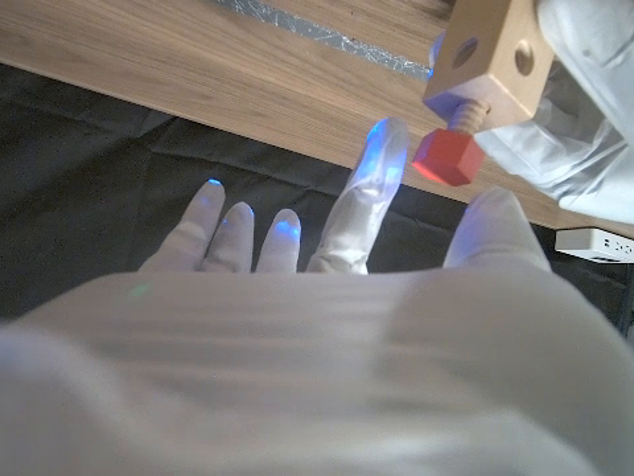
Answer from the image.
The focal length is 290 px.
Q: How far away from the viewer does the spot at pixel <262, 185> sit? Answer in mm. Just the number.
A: 521
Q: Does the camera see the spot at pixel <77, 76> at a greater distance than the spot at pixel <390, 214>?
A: No.
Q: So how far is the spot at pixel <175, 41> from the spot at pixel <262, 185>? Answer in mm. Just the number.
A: 245
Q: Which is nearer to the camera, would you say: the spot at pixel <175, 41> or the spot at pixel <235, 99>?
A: spot at pixel <175, 41>
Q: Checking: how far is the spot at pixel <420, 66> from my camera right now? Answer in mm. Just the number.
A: 311
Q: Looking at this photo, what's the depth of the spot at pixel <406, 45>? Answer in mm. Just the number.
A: 288
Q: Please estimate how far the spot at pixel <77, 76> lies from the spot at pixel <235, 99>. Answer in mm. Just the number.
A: 229
